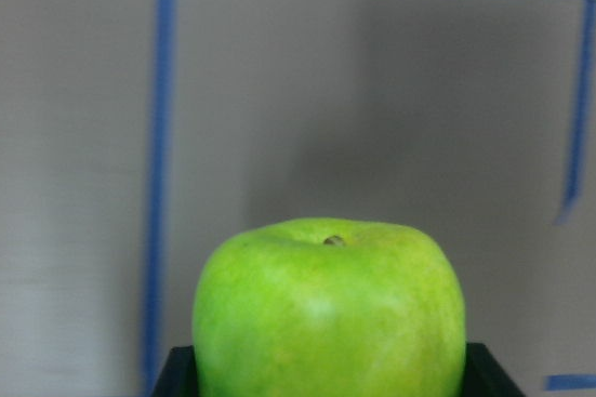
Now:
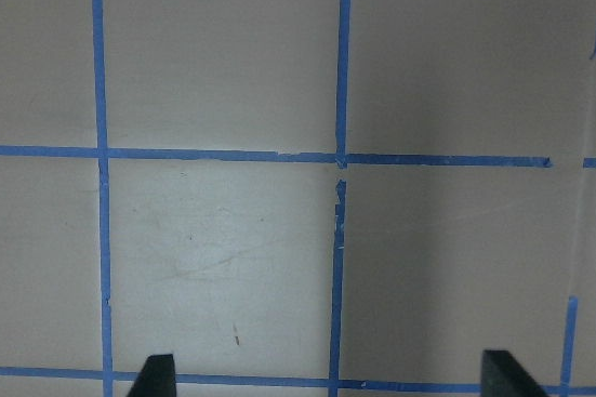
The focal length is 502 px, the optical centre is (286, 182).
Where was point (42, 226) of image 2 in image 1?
out of view
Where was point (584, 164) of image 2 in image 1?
[554, 385]
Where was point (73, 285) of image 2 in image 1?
out of view
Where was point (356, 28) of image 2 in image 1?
[180, 183]
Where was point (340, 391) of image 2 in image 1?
out of view
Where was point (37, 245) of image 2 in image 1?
out of view
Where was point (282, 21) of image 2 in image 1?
[45, 172]
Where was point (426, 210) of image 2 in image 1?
out of view
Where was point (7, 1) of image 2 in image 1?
out of view
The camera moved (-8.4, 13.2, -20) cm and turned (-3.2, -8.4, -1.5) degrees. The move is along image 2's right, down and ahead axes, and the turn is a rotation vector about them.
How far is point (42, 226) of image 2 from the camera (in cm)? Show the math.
In image 1: out of view, so can't triangulate
Estimated depth ≈ 51.8 cm
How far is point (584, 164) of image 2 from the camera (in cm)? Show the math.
In image 1: (554, 385)
Lens distortion: small
Corrected for the turn = (554, 385) rotated by (3.2, 8.4, 1.5) degrees = (644, 379)
Parallax in y = 379 - 164 = 215 px
Pixels from centre = 379 - 182 = 197 px
Depth = (focal length · move down - pixels from centre · move ahead) / parallax = (502 · 13.2 - 197 · (-20)) / 215 = (6626.4 - (-3940)) / 215 = 10566.4 / 215 = 49.1 cm
